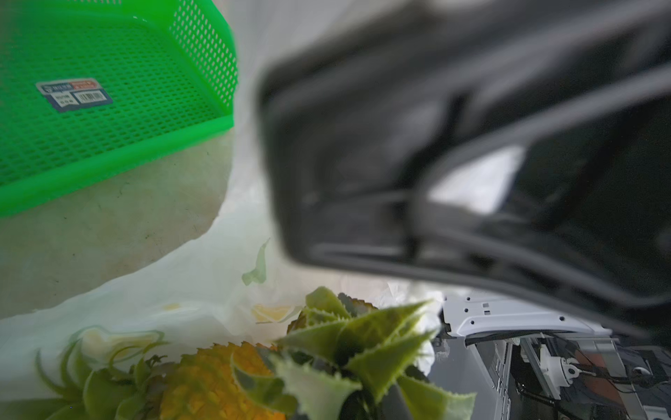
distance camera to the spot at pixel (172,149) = 10.3 in
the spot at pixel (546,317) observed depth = 11.2 in
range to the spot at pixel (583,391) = 37.0 in
